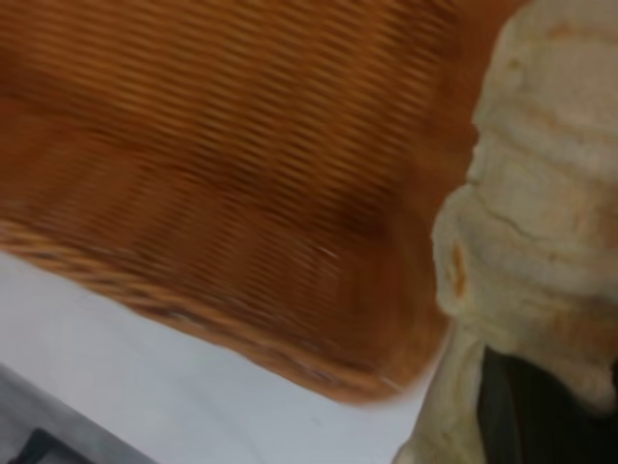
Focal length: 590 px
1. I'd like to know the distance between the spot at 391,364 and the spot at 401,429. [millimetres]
roughly 121 millimetres
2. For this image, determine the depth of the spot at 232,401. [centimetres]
I'd say 35.1 centimetres.
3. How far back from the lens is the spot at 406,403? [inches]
The camera is 13.1 inches from the spot at 406,403.
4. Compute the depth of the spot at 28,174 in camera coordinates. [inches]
It's roughly 10.7 inches from the lens.
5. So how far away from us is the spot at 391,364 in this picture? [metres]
It's 0.235 metres away.
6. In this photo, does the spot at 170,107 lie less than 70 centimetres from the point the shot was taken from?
yep
